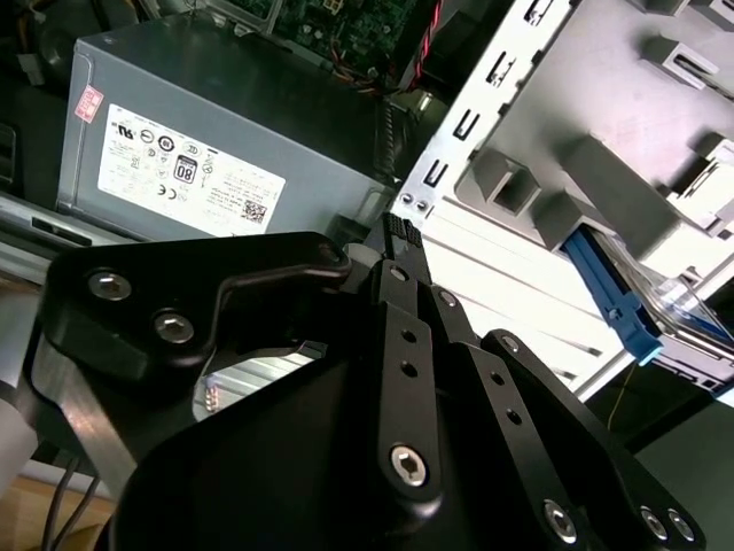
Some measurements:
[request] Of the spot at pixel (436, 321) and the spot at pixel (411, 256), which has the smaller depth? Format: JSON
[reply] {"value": "spot at pixel (436, 321)"}
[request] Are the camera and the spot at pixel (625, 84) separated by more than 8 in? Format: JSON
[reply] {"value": true}
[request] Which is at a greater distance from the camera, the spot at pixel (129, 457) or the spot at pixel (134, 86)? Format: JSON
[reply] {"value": "spot at pixel (134, 86)"}
